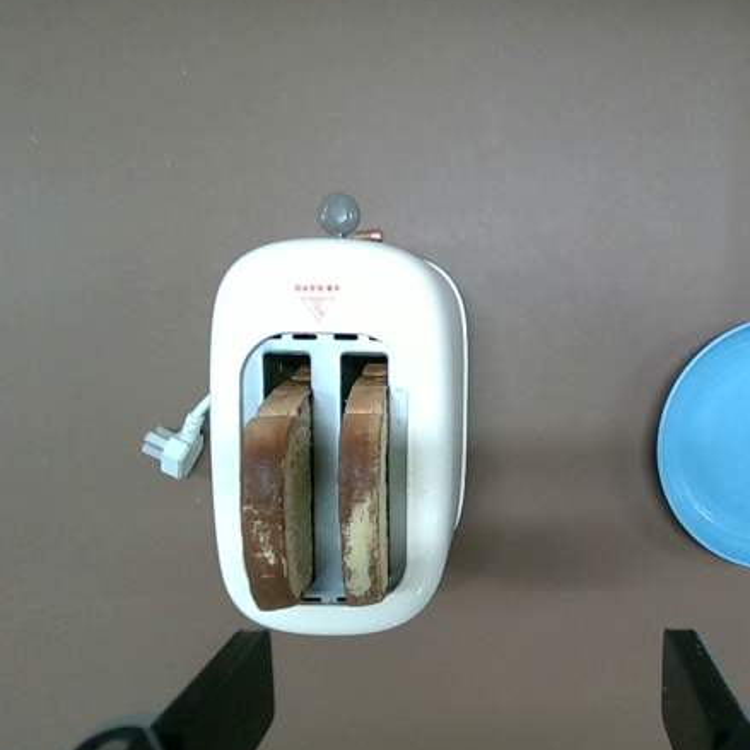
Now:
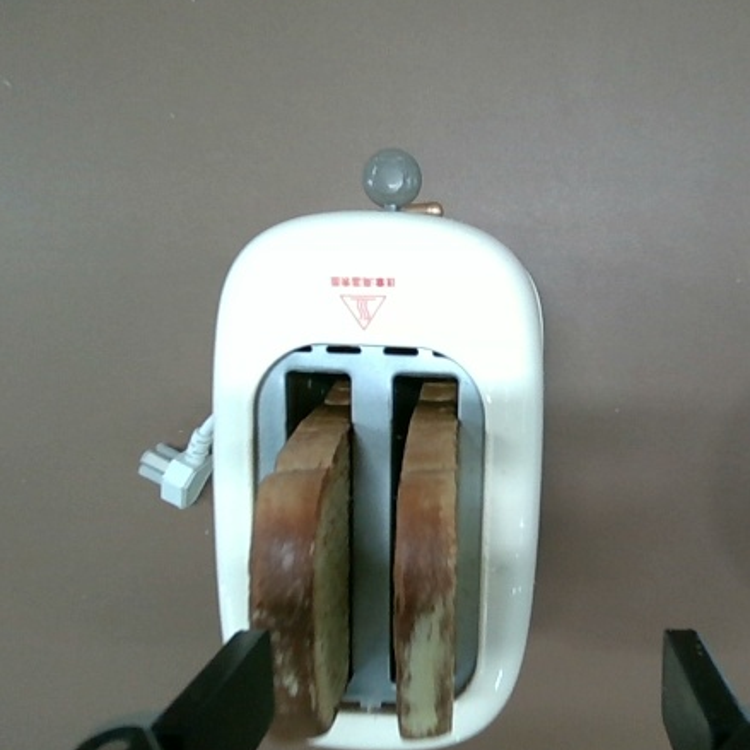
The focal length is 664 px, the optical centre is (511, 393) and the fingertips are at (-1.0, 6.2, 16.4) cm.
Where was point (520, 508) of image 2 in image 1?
[435, 449]
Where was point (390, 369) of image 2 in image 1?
[338, 350]
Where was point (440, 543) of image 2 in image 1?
[368, 457]
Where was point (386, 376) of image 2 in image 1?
[336, 355]
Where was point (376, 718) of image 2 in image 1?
[332, 607]
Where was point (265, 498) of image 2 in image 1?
[250, 431]
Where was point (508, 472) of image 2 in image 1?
[425, 423]
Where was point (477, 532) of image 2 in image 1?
[403, 466]
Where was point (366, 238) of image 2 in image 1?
[320, 257]
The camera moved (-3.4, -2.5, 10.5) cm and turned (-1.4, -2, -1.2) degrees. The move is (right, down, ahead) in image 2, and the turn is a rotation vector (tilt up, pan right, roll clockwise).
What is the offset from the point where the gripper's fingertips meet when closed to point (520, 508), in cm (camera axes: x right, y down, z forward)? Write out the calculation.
Match in image 1: (435, 449)
Lens distortion: small
Without the rotation = (435, 449) rotated by (1.4, 2, 1.2) degrees = (458, 431)
Parallax in y = 431 - 508 = -77 px
Pixels from centre = 431 - 393 = 38 px
Depth = (focal length × move down - pixels from centre × move ahead) / parallax = (664 × (-2.5) - 38 × 10.5) / (-77) = (-1660 - 399) / (-77) = -2059 / (-77) = 26.7 cm
Right of the camera = (x - centre x) × depth / focal length = (520 - 511) × 26.7 / 664 = 0.4 cm
Down from the camera = (y - centre y) × depth / focal length = (508 - 393) × 26.7 / 664 = 4.6 cm
Offset = (right, down, depth) - fingertips = (0.4, 4.6, 26.7) - (-1.0, 6.2, 16.4) = (1.4, -1.6, 10.3) cm
Between the fingers? no
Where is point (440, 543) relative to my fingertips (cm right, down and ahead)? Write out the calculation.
Match in image 1: (368, 457)
Lens distortion: small
Without the rotation = (368, 457) rotated by (1.4, 2, 1.2) degrees = (391, 438)
Parallax in y = 438 - 543 = -105 px
Pixels from centre = 438 - 393 = 45 px
Depth = (focal length × move down - pixels from centre × move ahead) / parallax = (664 × (-2.5) - 45 × 10.5) / (-105) = (-1660 - 472.5) / (-105) = -2132.5 / (-105) = 20.3 cm
Right of the camera = (x - centre x) × depth / focal length = (440 - 511) × 20.3 / 664 = -2.2 cm
Down from the camera = (y - centre y) × depth / focal length = (543 - 393) × 20.3 / 664 = 4.6 cm
Offset = (right, down, depth) - fingertips = (-2.2, 4.6, 20.3) - (-1.0, 6.2, 16.4) = (-1.2, -1.6, 3.9) cm
Between the fingers? no
